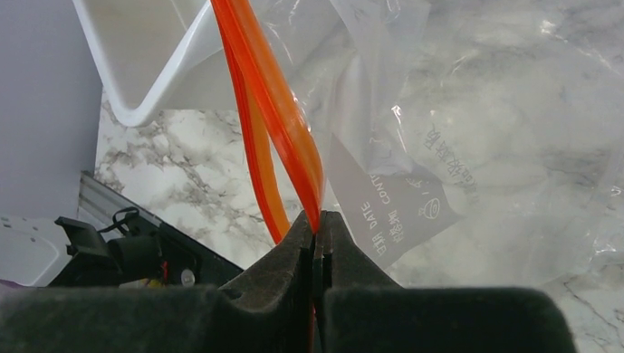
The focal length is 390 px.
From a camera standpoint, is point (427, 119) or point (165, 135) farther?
point (165, 135)

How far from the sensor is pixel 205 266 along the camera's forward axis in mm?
524

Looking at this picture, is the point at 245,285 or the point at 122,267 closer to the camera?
the point at 245,285

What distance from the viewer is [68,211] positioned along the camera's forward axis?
2.506ft

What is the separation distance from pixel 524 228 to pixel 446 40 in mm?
157

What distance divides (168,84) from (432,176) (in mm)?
216

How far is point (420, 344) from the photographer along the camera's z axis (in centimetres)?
3.1

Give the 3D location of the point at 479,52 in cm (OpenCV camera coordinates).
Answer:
(12.8, -9.5, 28.8)

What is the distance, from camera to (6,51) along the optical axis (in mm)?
626

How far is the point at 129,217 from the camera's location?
62.2 centimetres

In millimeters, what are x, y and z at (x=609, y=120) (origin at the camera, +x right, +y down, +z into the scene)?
(191, -36, 237)

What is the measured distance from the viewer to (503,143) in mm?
280

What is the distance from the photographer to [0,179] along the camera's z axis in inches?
26.25

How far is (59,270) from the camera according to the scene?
46.0 cm

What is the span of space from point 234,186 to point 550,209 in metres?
0.34

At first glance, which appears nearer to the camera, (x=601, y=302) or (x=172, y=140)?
(x=601, y=302)

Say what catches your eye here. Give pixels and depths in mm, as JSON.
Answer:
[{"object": "zip-top bag", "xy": [513, 111], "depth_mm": 274}, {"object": "zipper", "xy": [264, 94], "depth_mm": 85}]

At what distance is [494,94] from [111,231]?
0.61 m
